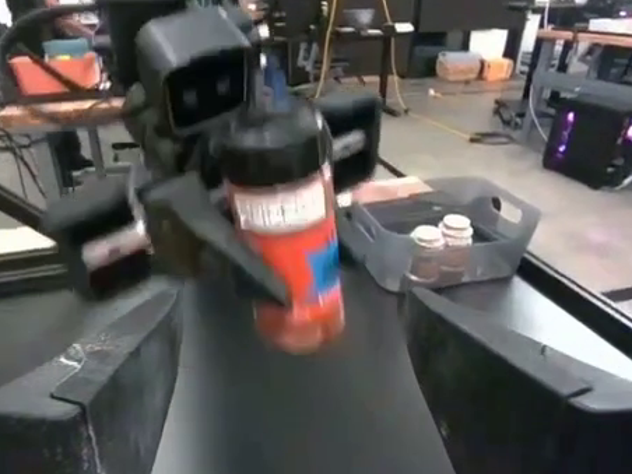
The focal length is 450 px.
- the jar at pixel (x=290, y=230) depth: 0.18 m.
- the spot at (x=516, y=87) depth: 5.10 m.
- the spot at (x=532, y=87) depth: 3.65 m.
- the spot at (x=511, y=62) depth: 5.22 m.
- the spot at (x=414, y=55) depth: 5.17 m.
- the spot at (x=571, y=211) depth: 2.74 m.
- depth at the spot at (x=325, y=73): 4.24 m.
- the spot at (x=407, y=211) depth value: 0.67 m.
